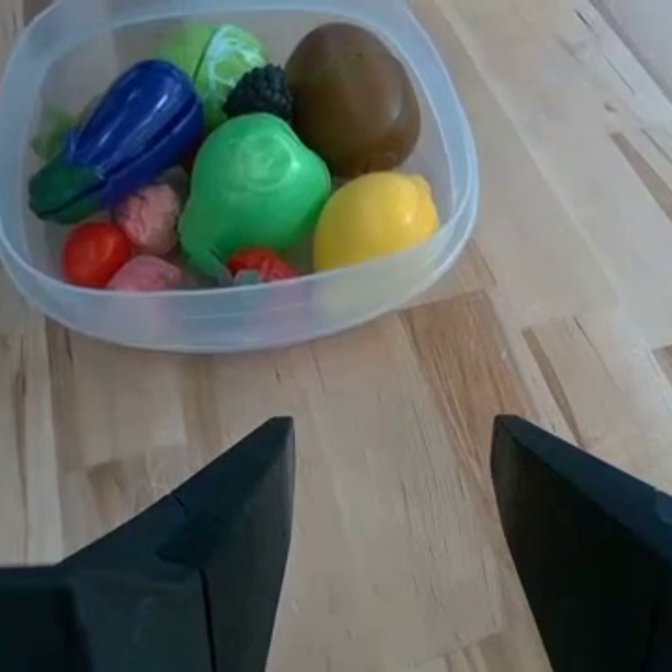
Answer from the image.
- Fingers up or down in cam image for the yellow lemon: up
